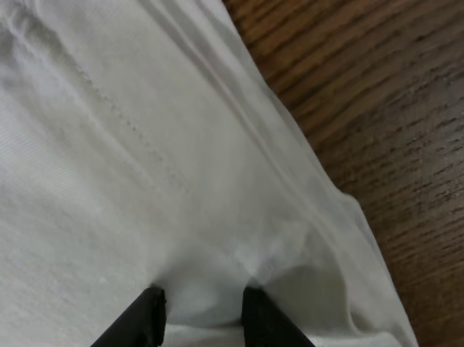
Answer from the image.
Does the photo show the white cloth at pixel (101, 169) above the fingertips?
yes

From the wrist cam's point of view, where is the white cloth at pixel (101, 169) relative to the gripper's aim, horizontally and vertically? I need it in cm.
2.6 cm to the left / 3.9 cm up

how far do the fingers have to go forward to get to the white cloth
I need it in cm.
0.6 cm

